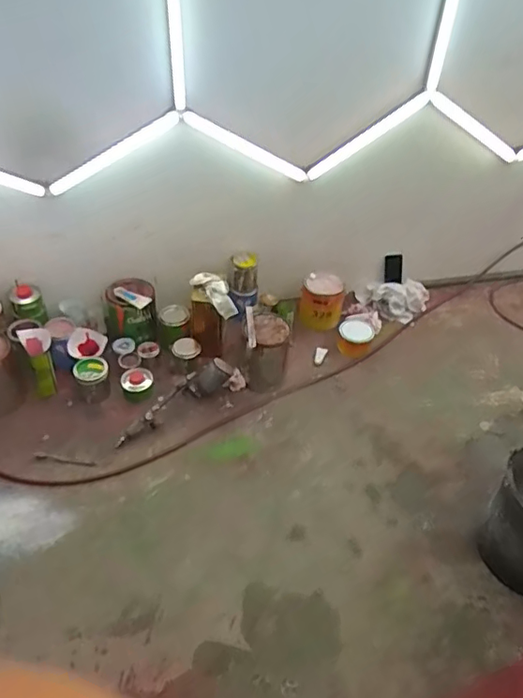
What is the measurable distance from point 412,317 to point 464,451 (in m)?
0.648

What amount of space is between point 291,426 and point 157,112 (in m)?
1.056

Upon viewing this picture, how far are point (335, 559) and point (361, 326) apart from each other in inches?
35.68

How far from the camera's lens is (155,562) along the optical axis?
1435 mm

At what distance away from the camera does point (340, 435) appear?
1.797 metres

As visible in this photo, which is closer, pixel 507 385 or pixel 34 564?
pixel 34 564

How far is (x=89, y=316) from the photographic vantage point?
2.177 m

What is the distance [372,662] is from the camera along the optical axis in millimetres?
1292

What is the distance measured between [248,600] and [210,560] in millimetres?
151

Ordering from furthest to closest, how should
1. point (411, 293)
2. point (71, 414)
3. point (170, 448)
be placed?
point (411, 293) → point (71, 414) → point (170, 448)

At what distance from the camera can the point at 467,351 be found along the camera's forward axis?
209.2 cm

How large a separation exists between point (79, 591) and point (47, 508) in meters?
0.257

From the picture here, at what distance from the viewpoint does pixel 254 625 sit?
1336 millimetres

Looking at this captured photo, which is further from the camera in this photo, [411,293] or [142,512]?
[411,293]

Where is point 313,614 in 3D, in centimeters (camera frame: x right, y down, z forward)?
(12.3, 62.7, 130.1)

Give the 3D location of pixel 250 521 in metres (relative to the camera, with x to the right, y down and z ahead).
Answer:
(-0.029, 0.468, 1.499)

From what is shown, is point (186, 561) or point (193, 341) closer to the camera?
point (186, 561)

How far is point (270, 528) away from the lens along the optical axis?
1487 mm

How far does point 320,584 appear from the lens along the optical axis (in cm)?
140.4

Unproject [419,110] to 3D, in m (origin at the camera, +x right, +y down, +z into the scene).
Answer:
(0.546, -0.825, 1.907)

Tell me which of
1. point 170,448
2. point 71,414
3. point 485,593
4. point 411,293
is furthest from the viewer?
point 411,293

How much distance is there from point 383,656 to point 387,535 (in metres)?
0.319

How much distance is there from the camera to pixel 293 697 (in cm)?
120.2
